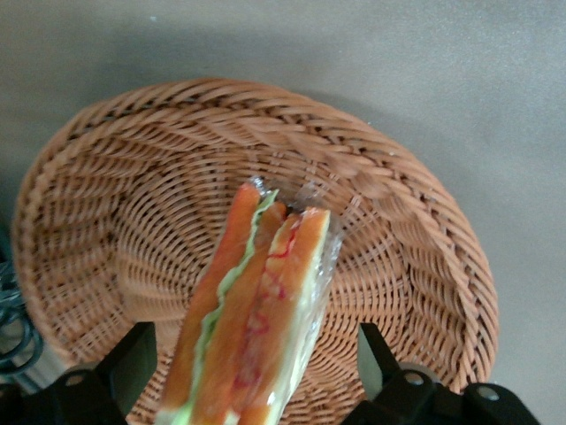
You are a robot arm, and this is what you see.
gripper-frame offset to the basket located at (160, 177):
left by 6.7 centimeters, up by 6.8 centimeters, forward by 6.6 centimeters
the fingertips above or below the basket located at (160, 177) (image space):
below
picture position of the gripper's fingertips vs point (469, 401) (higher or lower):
higher
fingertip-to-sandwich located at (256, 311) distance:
1.3 centimeters
